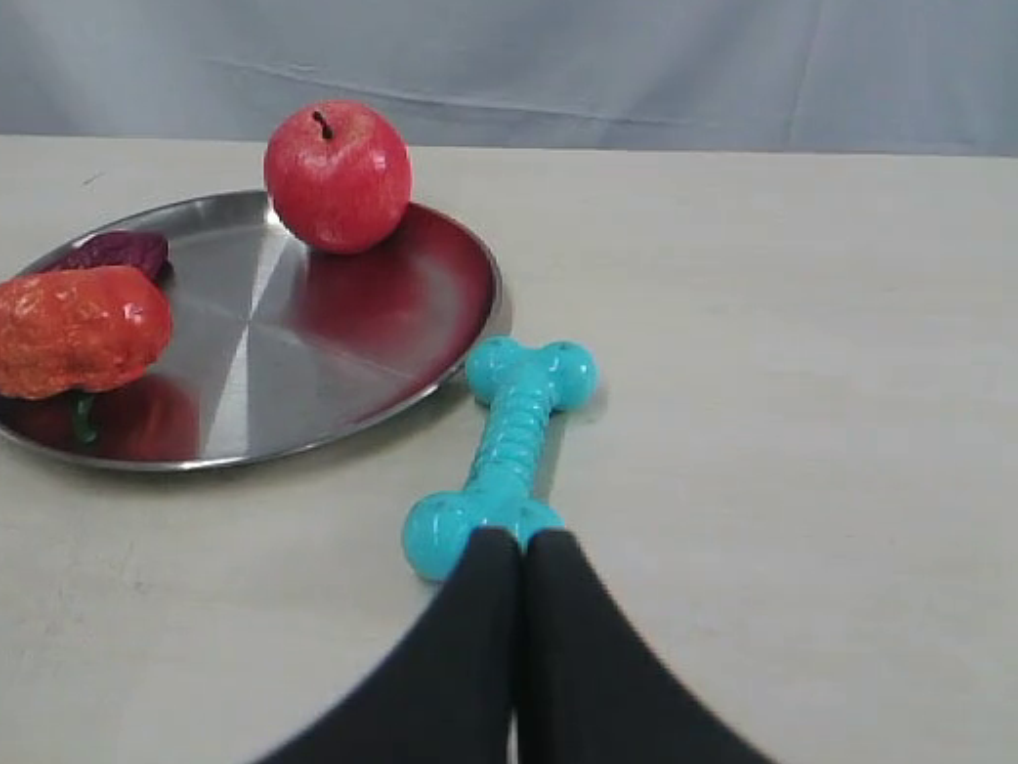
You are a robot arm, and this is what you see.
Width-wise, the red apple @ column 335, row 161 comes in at 8.2 cm.
